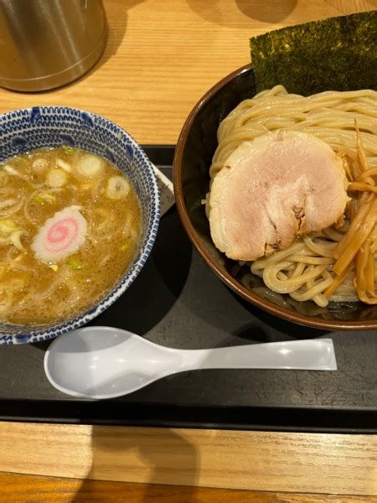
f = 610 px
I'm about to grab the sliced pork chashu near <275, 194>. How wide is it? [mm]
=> Somewhere near 62 millimetres.
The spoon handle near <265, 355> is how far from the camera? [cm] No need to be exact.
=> Somewhere near 34 centimetres.
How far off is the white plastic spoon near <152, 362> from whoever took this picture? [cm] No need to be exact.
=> I'd say 34 centimetres.
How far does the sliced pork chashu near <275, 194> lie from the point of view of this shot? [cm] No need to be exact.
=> Somewhere near 35 centimetres.
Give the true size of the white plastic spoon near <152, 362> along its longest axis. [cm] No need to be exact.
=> I'd put the white plastic spoon near <152, 362> at 16 centimetres.
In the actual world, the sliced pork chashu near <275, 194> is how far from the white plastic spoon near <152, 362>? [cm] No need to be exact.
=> Around 12 centimetres.
